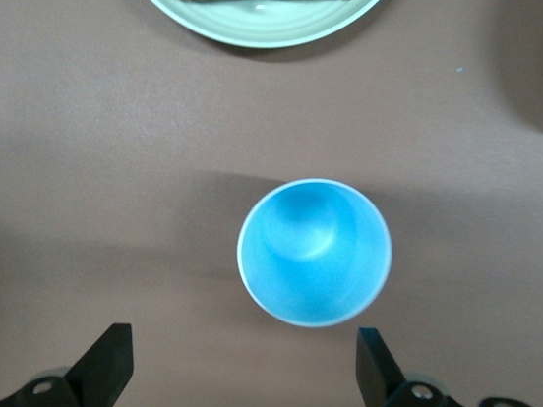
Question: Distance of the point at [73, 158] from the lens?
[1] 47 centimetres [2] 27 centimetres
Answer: 2

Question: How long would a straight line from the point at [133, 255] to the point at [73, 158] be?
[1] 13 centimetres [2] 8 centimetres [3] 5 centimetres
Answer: 2

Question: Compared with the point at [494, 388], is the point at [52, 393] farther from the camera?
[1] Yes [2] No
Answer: 2

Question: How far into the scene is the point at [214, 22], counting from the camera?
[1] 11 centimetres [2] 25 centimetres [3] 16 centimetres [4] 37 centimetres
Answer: 2

